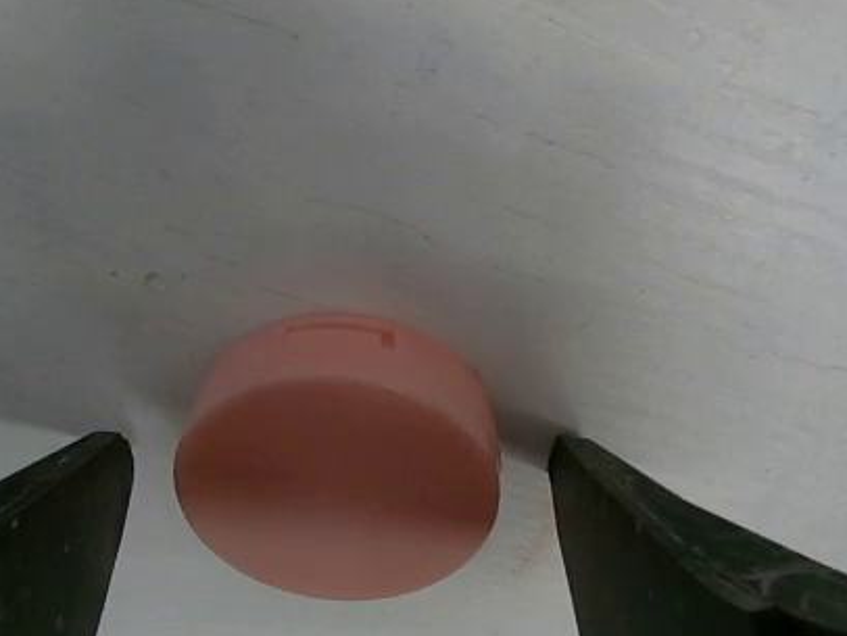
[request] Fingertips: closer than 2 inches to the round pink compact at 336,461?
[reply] yep
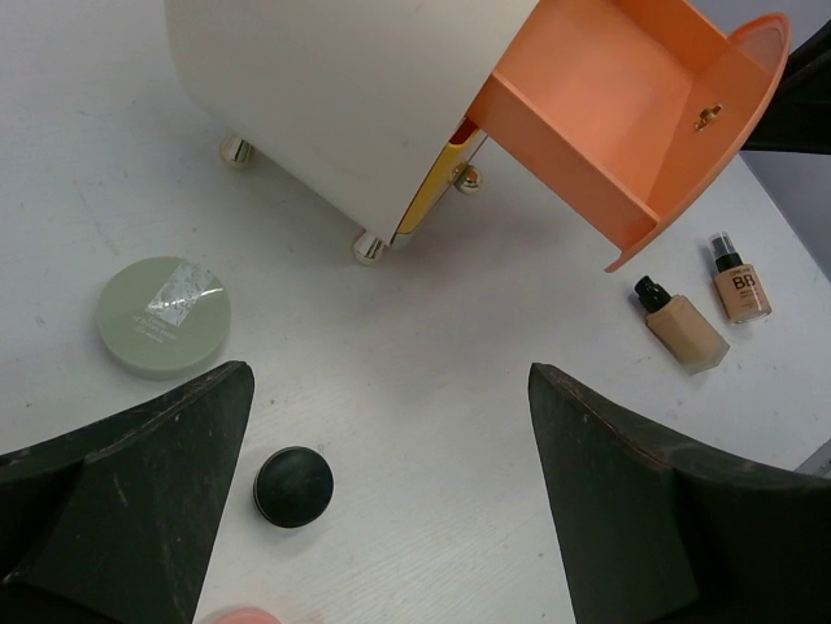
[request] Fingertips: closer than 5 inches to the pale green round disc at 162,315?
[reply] nope
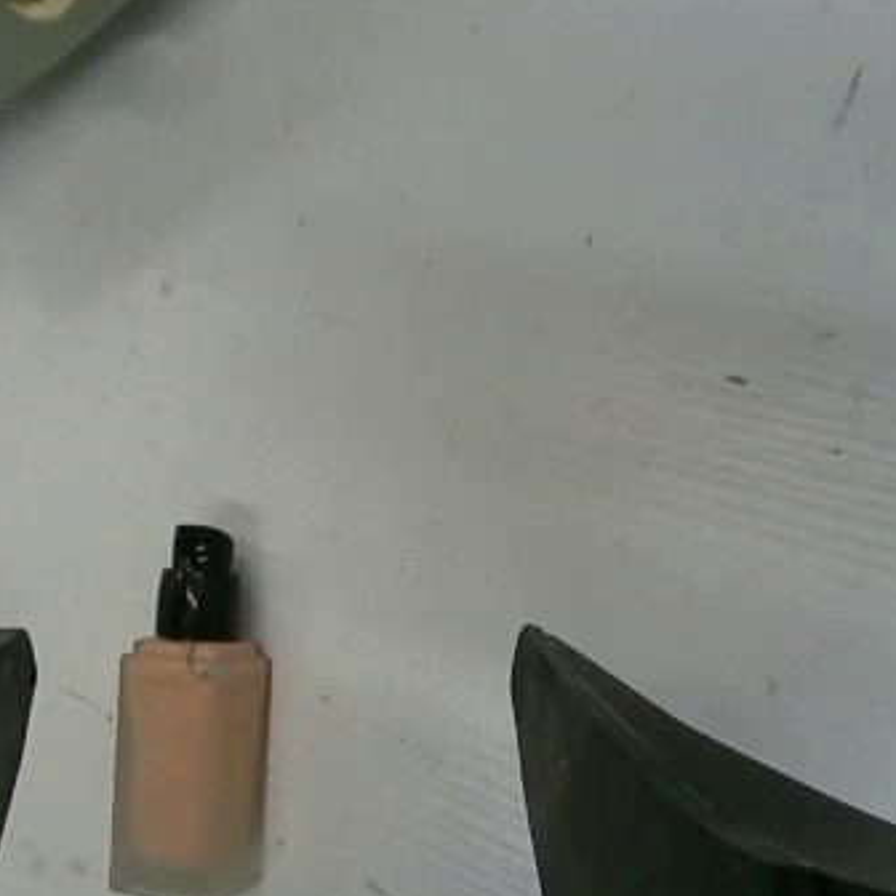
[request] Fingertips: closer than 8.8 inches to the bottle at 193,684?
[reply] yep
